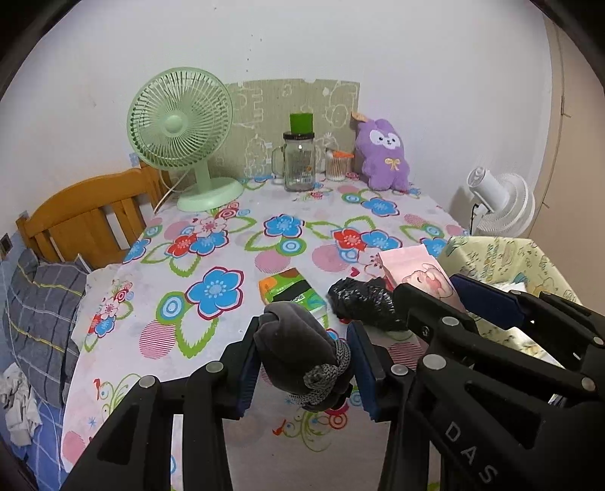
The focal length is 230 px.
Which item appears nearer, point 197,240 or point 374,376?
point 374,376

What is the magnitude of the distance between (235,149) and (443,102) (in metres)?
0.68

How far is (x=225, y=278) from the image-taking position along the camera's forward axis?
0.32 m

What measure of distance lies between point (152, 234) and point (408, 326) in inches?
19.54

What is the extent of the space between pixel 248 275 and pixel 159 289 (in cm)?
14.2

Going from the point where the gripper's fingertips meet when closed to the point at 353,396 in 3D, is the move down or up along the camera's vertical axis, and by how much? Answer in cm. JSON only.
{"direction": "down", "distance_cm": 9.2}

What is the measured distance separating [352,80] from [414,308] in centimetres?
65.1

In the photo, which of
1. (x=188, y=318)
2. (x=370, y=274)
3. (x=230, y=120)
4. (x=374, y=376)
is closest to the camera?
(x=374, y=376)

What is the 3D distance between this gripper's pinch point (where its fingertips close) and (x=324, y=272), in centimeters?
19.8

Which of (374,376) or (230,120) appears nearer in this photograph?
(374,376)

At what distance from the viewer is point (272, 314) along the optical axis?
10.6cm

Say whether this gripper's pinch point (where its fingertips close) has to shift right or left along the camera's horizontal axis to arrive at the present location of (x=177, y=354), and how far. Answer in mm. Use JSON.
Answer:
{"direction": "left", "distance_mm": 146}

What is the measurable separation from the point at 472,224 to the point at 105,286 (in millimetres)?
1118

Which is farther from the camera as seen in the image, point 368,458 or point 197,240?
point 197,240

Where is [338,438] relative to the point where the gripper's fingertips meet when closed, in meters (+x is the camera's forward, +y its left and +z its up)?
(0.032, -0.030, -0.120)

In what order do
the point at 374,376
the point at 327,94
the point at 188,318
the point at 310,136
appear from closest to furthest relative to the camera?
the point at 374,376, the point at 188,318, the point at 310,136, the point at 327,94

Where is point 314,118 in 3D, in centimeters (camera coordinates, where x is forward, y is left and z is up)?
(54.8, -2.6, 40.0)

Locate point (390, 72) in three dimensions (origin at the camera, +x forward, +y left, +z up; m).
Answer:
(0.461, -0.245, 0.548)

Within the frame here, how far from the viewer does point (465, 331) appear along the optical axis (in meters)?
0.06

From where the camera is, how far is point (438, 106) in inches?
20.80

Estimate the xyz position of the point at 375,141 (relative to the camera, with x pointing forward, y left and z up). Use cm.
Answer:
(52.1, -18.1, 31.6)

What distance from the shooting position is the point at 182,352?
22.5 centimetres

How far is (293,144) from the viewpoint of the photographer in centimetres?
46.8

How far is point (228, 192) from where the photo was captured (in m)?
0.51

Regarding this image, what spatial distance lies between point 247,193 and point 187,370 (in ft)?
1.43

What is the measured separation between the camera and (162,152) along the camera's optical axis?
13.55 inches

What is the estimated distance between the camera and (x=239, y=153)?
0.58 metres
